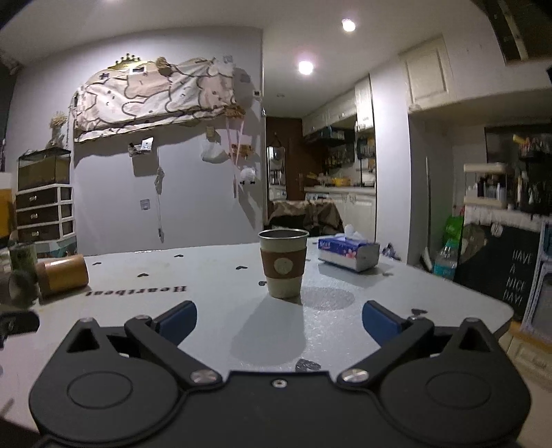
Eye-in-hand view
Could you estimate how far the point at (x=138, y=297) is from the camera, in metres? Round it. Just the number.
0.4
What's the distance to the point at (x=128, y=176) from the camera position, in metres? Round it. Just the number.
1.2
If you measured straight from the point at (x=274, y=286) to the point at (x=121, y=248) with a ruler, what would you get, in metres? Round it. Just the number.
1.2
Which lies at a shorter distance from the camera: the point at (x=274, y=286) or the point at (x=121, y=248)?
point at (x=274, y=286)
